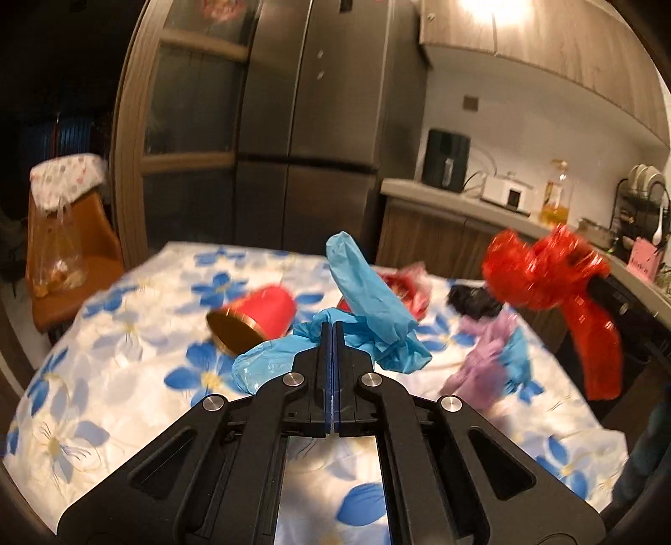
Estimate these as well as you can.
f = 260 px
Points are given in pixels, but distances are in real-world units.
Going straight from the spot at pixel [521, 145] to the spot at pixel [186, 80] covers 170.1 centimetres.
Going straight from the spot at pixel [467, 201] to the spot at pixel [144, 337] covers 95.7 centimetres.
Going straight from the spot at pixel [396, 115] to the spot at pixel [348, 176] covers 34.9 centimetres.
